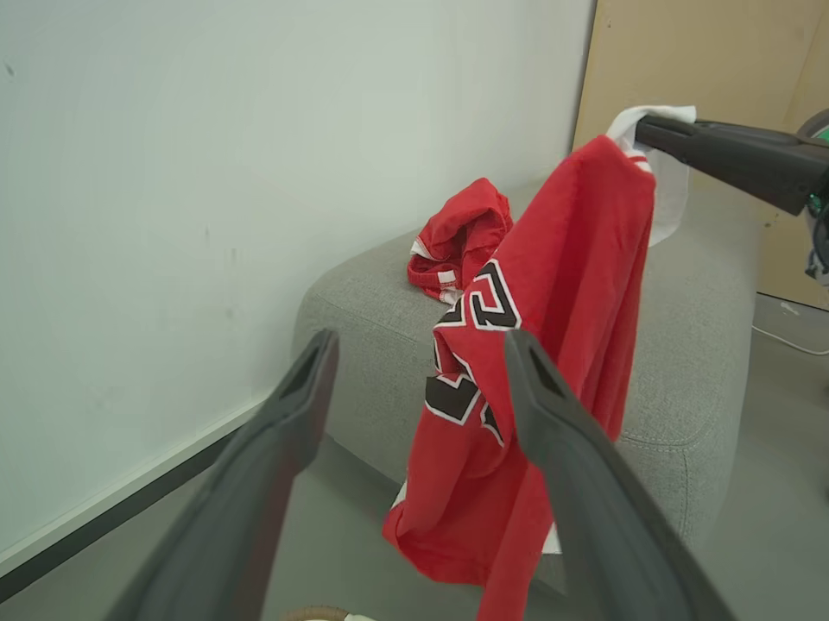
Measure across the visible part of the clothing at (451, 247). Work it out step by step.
True size ≈ 14.5 cm
Edge pixels: (420, 288), (496, 191)
Size in the image = √((496 - 420)² + (288 - 191)²) = 123 px
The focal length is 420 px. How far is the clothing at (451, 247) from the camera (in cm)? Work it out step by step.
Depth = focal length · true size / size in the image = 420 · 14.5 / 123 = 49.5 cm
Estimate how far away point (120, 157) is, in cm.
46.5
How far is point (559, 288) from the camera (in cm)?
21.8
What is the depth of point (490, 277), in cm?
22.8
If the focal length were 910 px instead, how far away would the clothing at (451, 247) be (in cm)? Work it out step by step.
Depth = focal length · true size / size in the image = 910 · 14.5 / 123 = 107.3 cm
